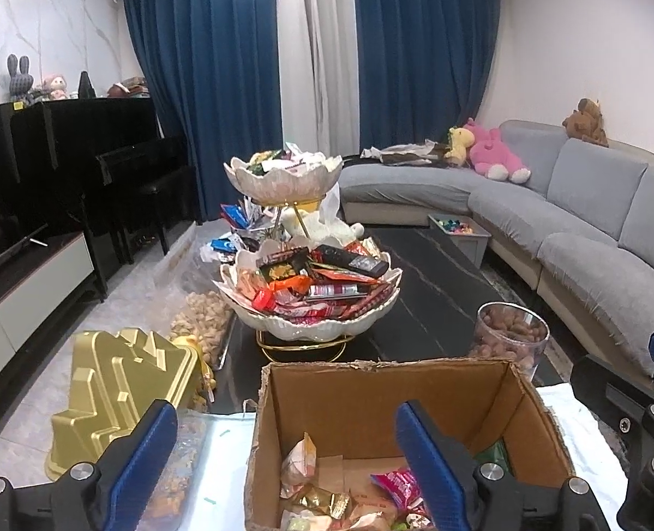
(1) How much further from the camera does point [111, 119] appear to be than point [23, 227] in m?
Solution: 0.54
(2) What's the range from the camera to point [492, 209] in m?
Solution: 1.53
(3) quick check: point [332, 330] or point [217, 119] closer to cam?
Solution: point [332, 330]
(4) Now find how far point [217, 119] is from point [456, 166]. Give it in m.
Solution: 1.73
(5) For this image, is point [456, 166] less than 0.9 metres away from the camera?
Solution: no
